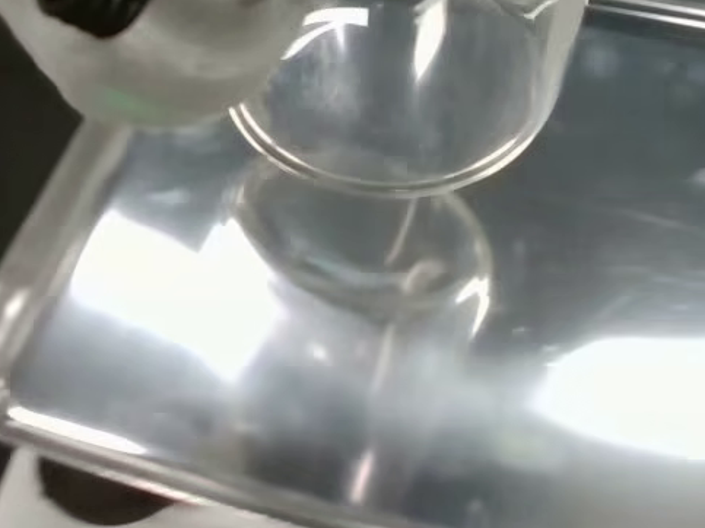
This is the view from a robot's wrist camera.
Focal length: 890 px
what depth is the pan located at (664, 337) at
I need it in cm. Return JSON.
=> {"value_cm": 24.9}
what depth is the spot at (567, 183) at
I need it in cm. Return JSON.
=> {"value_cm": 28.6}
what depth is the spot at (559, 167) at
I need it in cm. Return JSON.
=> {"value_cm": 29.0}
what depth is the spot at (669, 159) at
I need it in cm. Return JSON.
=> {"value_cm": 29.9}
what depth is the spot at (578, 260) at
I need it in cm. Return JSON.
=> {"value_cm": 26.4}
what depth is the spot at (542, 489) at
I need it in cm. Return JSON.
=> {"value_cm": 21.4}
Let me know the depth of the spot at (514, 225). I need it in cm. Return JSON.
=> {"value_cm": 27.1}
